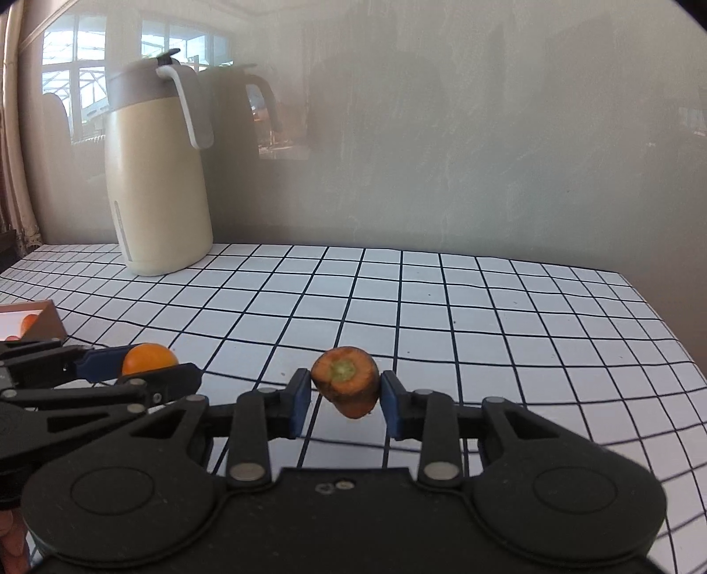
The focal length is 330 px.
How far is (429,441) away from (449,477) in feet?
0.046

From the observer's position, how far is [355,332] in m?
0.260

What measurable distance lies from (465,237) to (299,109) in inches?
10.83

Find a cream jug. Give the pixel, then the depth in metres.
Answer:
[159,177], 0.314 metres

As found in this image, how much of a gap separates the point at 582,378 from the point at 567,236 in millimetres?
268

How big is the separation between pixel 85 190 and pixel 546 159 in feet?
2.586

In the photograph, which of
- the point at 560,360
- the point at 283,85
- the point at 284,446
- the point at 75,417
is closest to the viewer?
the point at 75,417

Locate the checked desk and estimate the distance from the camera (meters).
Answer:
(486, 309), 0.282 meters

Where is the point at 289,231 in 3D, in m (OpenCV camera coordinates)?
(-0.079, -0.096, 0.456)

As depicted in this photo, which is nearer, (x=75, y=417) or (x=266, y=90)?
(x=75, y=417)

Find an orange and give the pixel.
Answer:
(148, 356)

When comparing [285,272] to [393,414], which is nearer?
[393,414]

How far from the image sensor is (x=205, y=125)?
0.964 feet

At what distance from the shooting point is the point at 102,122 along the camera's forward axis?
0.403 metres

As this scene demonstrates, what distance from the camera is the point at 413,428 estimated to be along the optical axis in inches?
3.67

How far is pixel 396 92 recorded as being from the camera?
33.7cm

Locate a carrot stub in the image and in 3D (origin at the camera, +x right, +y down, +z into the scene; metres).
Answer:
(346, 382), at (0.000, 0.035, 0.136)

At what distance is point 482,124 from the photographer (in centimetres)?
33.6

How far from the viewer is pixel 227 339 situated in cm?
25.5

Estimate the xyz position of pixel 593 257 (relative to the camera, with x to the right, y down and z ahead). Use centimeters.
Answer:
(36.5, -6.2, 38.4)

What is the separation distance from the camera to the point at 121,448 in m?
0.054
